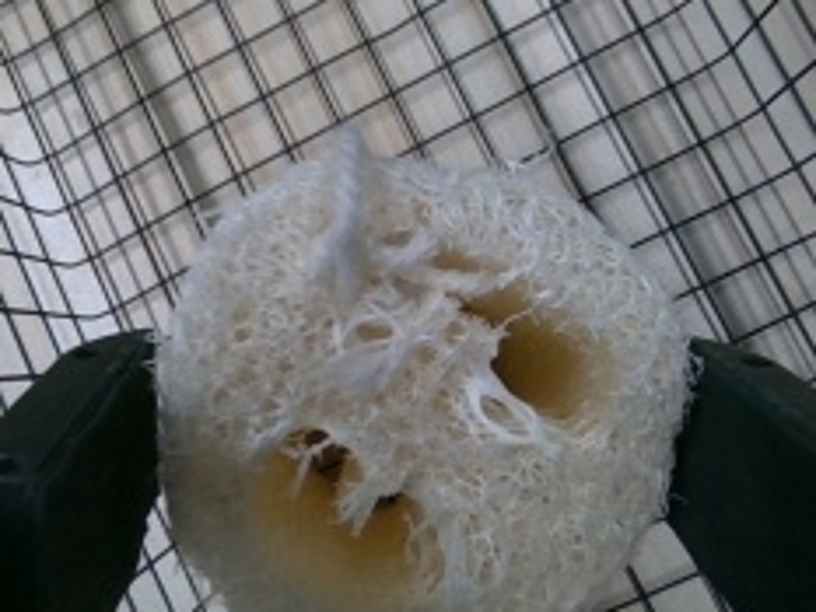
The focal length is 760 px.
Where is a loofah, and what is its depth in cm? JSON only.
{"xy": [422, 354], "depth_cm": 7.1}
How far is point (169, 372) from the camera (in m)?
0.073
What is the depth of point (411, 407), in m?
0.071
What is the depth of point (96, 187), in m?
0.175
